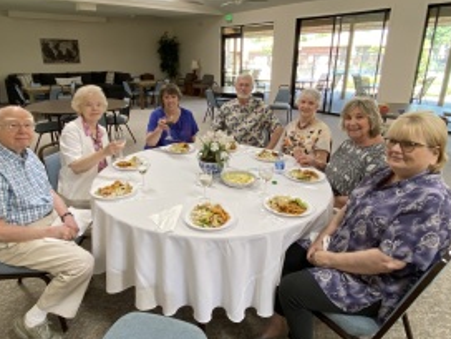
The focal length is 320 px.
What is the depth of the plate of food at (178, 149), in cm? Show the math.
Opposite edges: (160, 149), (192, 148)
Actual size ≈ 23.3 cm
Size in the image = √((192 - 160)² + (149 - 148)²) = 32 px
Depth = focal length · actual size / size in the image = 320 · 23.3 / 32 = 233.0 cm
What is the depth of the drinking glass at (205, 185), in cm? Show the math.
Opposite edges: (205, 172), (205, 200)
Actual size ≈ 13.8 cm
Size in the image = 200 - 172 = 28 px
Depth = focal length · actual size / size in the image = 320 · 13.8 / 28 = 157.7 cm
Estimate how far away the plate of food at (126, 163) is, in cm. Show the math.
Opposite edges: (113, 162), (142, 162)
Actual size ≈ 18.4 cm
Size in the image = 142 - 113 = 29 px
Depth = focal length · actual size / size in the image = 320 · 18.4 / 29 = 203.0 cm
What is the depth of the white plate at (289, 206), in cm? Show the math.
Opposite edges: (265, 202), (309, 210)
Actual size ≈ 20.8 cm
Size in the image = √((309 - 265)² + (210 - 202)²) = 45 px
Depth = focal length · actual size / size in the image = 320 · 20.8 / 45 = 147.9 cm
